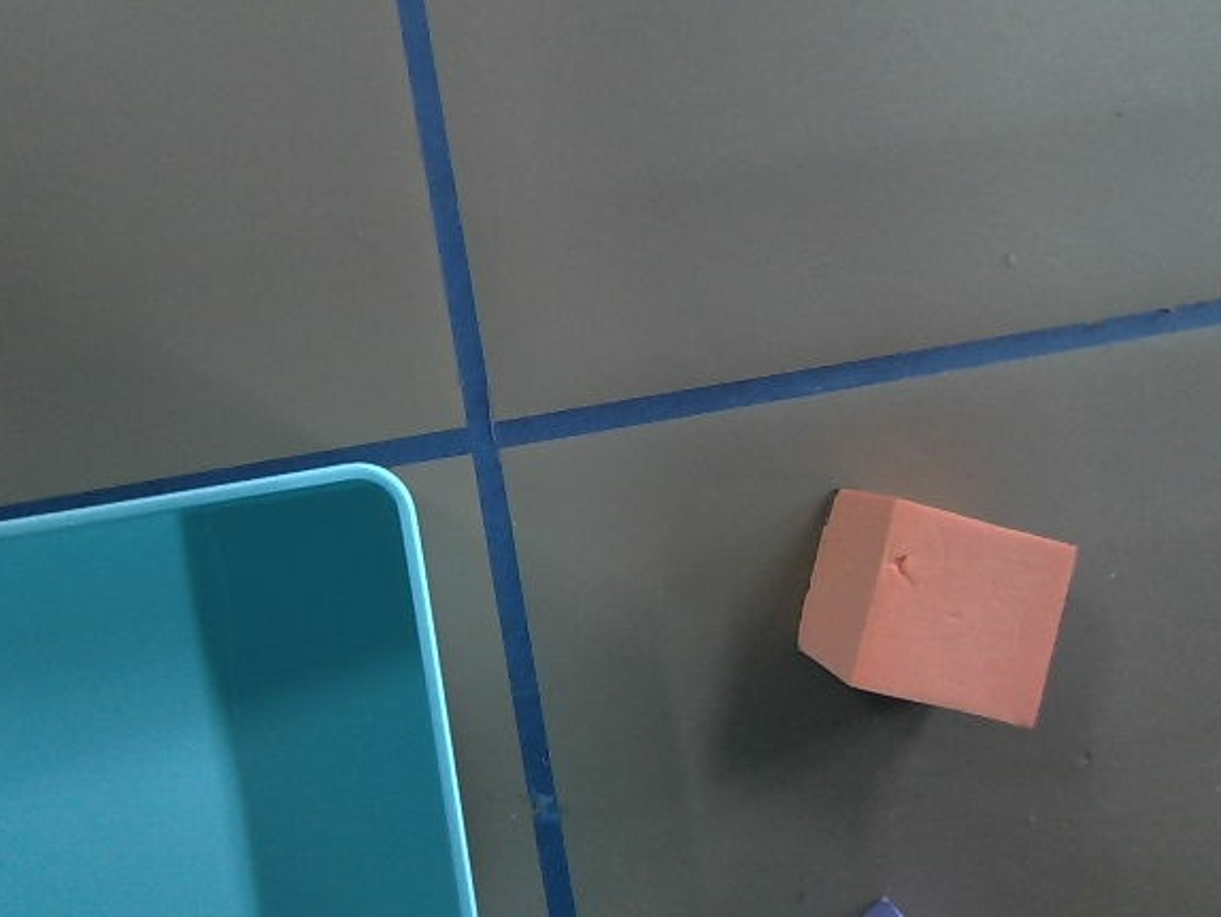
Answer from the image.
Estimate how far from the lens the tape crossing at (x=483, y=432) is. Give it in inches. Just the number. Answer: 14.1
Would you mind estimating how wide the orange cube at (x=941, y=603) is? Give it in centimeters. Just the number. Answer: 8.2
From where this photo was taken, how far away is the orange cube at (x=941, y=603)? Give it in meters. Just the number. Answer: 0.312
